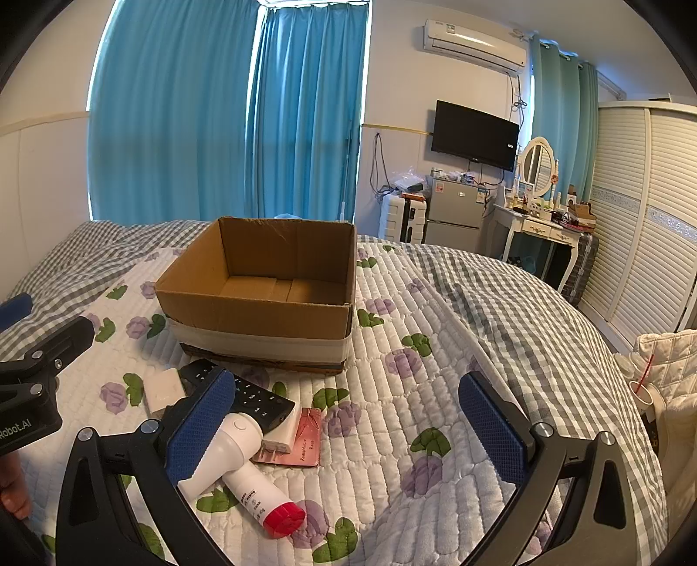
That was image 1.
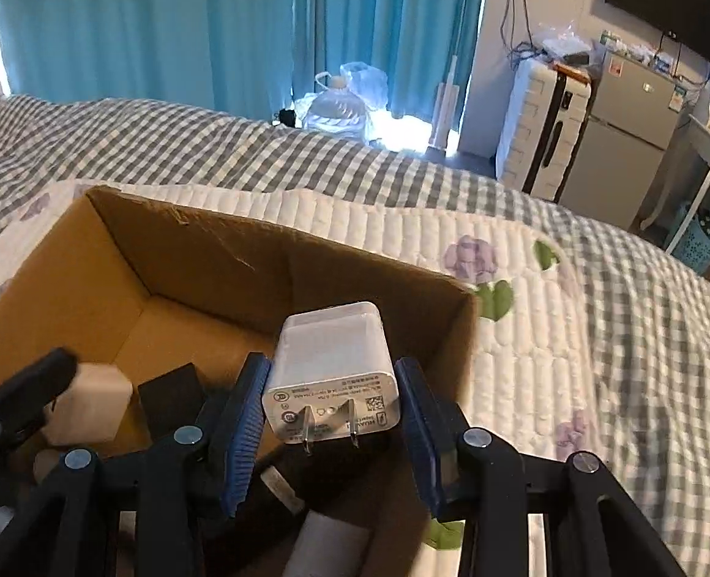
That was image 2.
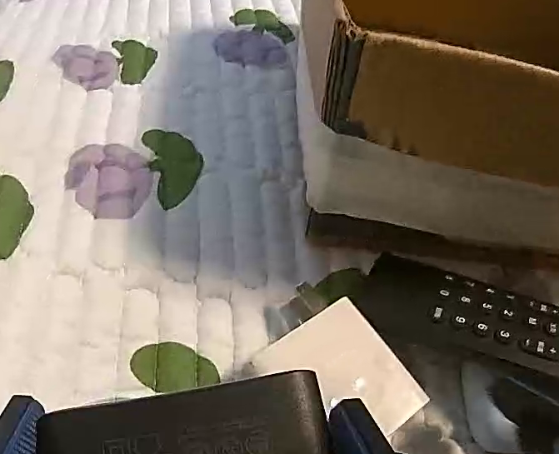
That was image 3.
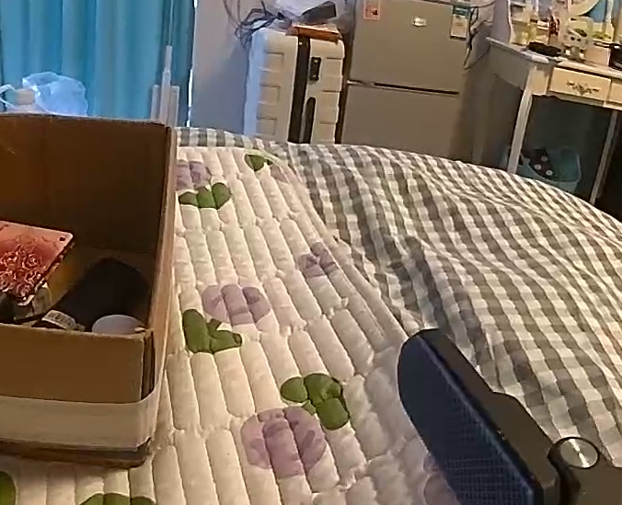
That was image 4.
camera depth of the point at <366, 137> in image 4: 185 centimetres
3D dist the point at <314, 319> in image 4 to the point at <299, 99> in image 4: 147 centimetres
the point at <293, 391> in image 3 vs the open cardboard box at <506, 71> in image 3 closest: the point at <293, 391> in image 3
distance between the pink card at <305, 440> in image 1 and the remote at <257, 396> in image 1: 6 centimetres
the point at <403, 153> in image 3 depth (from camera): 17 centimetres
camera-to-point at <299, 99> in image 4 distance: 174 centimetres
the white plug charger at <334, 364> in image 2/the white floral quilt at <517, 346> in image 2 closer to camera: the white plug charger
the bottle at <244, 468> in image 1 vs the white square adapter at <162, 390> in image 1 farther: the white square adapter
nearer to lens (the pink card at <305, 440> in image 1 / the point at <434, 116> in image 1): the pink card at <305, 440> in image 1
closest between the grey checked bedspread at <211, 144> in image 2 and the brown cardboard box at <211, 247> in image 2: the brown cardboard box
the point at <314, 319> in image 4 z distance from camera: 36 centimetres
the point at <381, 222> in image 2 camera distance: 31 centimetres
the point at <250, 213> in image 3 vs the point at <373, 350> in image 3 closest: the point at <373, 350> in image 3
